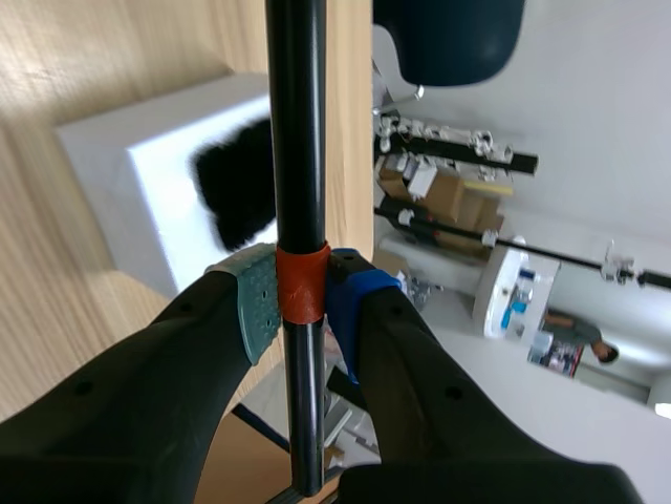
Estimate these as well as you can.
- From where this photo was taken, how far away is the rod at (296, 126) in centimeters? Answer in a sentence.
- Measured from the camera, the rod at (296, 126) is 9.7 cm away.
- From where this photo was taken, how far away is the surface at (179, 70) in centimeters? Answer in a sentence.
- Measured from the camera, the surface at (179, 70) is 30.3 cm away.
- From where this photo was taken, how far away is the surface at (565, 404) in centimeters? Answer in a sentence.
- Measured from the camera, the surface at (565, 404) is 208.6 cm away.
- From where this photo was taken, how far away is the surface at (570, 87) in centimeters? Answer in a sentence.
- Measured from the camera, the surface at (570, 87) is 142.4 cm away.
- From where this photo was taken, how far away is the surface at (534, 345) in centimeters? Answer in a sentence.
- Measured from the camera, the surface at (534, 345) is 222.6 cm away.
